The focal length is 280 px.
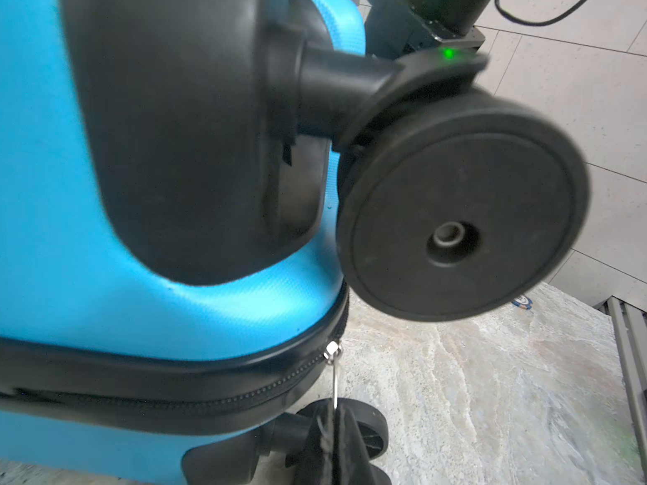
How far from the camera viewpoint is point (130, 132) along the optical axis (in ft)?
0.172

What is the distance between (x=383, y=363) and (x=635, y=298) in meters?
0.488

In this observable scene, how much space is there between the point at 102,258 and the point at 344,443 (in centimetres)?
7.2

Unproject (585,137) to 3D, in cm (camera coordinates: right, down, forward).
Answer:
(41.6, -15.6, 44.1)

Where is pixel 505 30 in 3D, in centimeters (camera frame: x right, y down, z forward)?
(30.9, -33.3, 48.0)

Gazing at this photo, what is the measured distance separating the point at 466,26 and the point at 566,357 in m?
0.349

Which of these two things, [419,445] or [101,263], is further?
[419,445]

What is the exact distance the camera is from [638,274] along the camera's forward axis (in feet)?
1.422

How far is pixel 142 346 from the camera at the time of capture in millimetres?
72

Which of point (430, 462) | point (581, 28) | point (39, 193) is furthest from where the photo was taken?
point (581, 28)

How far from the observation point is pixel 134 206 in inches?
2.28

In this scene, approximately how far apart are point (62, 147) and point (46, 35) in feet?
0.054

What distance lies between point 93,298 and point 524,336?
41.4 cm

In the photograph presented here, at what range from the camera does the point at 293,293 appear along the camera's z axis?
0.076m

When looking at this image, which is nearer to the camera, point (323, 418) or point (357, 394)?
point (323, 418)

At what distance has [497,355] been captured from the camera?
11.71 inches

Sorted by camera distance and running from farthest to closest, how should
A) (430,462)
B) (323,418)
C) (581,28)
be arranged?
(581,28)
(430,462)
(323,418)

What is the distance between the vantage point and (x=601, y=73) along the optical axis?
415 mm

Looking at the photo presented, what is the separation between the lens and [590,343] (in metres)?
0.348

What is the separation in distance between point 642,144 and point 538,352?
1.123 ft

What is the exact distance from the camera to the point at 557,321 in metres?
0.372

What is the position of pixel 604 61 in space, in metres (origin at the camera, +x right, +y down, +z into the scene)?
(0.410, -0.246, 0.410)
